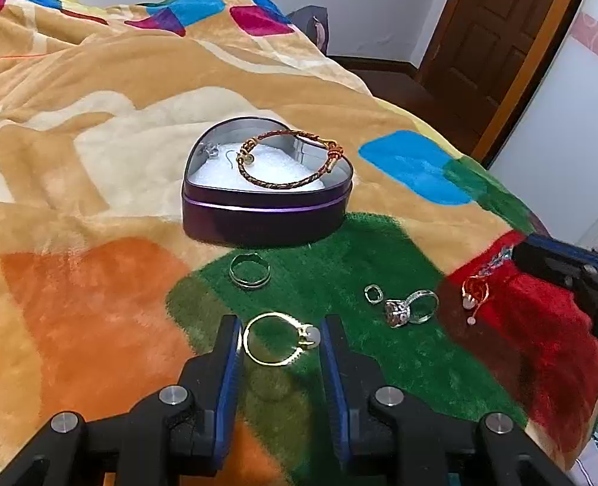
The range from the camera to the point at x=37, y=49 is 361 millimeters.
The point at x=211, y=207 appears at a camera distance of 183 millimeters.
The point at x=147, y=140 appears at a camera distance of 249 millimeters.
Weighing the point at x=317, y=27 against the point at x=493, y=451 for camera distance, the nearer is the point at x=493, y=451.
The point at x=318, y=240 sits 213 millimeters from the camera.
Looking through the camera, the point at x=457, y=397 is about 160 millimeters away.
